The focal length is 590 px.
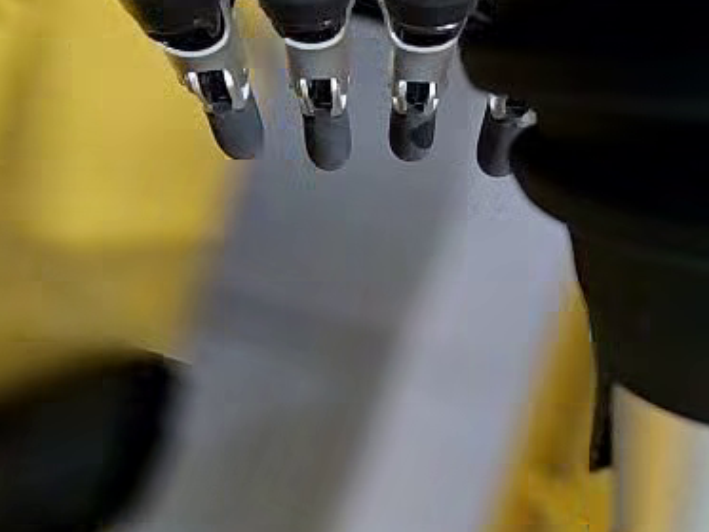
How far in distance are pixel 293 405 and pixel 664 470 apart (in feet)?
2.438

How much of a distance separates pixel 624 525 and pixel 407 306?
0.694 metres

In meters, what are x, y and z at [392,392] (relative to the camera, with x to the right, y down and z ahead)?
(0.051, 0.169, 0.787)

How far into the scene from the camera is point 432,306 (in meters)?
0.770

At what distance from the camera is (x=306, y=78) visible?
0.175m

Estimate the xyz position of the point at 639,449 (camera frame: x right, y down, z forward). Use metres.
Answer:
(0.034, 0.022, 0.069)

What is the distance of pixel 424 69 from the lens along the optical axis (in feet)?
0.543

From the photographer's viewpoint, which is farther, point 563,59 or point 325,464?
point 325,464

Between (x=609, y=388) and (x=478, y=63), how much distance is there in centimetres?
4.1

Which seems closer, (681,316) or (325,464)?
(681,316)

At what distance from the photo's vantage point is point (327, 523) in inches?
32.04

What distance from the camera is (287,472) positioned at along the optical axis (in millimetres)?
798

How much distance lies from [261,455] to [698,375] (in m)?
0.788

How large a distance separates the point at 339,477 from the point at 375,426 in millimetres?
89

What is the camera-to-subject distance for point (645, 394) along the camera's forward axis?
0.066 m

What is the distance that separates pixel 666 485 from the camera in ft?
0.222

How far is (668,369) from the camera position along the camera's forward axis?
0.203 feet

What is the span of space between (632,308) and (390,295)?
704mm

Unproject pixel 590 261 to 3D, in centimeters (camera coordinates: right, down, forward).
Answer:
(2.5, 0.0, 6.3)

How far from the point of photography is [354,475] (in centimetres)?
80.4
